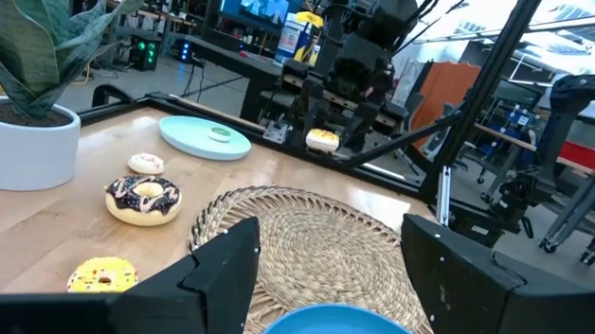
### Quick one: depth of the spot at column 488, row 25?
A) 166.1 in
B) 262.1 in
A

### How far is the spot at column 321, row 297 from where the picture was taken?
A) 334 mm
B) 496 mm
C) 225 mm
A

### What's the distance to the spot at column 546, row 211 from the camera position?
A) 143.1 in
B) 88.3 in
A

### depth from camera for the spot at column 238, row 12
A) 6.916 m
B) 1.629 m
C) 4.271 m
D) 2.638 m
D

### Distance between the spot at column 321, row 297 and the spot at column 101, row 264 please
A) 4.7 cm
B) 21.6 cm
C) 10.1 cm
B

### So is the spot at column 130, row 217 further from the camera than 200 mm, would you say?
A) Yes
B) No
A

